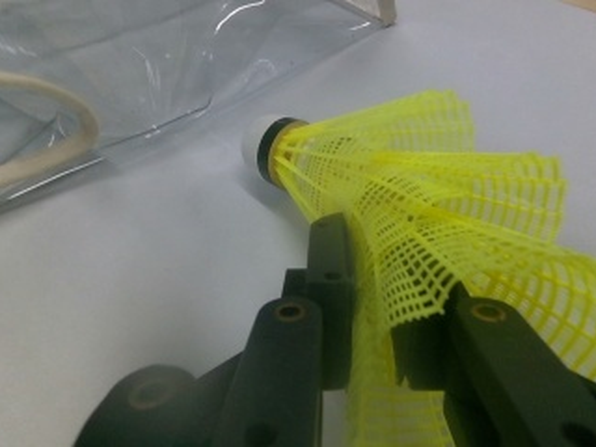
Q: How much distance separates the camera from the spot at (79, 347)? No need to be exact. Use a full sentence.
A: The camera is separated from the spot at (79, 347) by 0.13 m.
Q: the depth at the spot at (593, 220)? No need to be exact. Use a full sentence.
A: The distance from the camera to the spot at (593, 220) comes out to 0.14 m.
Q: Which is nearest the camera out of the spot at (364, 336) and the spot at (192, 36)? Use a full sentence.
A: In this photo, of the spot at (364, 336) and the spot at (192, 36), the one closer to the camera is the spot at (364, 336).
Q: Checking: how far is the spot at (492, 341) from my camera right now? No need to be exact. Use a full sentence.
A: The spot at (492, 341) sits 0.06 m from the camera.
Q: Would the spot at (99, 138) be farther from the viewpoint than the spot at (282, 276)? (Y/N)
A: Y
